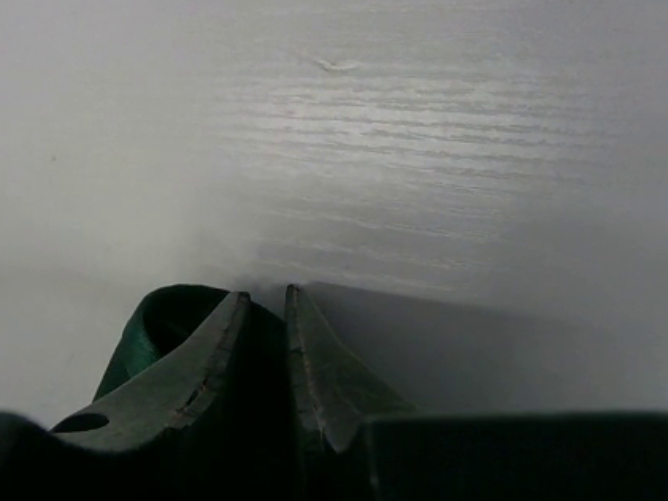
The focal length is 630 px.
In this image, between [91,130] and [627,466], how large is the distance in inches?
6.57

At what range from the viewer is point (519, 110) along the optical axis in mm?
118

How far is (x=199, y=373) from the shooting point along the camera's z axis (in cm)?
9.4

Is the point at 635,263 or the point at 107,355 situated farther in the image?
the point at 107,355

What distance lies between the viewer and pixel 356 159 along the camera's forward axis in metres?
0.135

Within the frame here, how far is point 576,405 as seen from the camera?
12.3 centimetres

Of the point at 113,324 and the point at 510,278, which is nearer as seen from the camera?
the point at 510,278

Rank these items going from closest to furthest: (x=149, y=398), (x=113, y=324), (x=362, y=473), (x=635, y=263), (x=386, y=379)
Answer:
1. (x=362, y=473)
2. (x=149, y=398)
3. (x=635, y=263)
4. (x=386, y=379)
5. (x=113, y=324)

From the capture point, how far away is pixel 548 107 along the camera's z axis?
115 millimetres

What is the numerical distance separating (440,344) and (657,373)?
0.130 feet

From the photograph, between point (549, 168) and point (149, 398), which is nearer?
point (149, 398)

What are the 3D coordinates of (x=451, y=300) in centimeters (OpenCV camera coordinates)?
(2.4, 1.0, 13.0)

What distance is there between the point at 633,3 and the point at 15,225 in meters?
0.179

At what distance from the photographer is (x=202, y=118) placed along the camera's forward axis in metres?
0.152

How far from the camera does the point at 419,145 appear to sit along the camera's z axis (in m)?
0.128

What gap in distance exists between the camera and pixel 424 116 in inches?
4.97

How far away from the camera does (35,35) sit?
0.175 meters

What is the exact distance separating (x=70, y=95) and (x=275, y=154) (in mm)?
71

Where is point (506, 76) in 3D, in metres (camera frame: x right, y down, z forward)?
(0.032, -0.032, 0.118)

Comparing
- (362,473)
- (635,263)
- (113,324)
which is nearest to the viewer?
(362,473)

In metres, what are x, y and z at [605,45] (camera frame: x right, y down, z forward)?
(0.047, -0.035, 0.109)

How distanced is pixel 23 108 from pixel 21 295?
2.39 inches

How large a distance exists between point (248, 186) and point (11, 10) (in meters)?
0.100
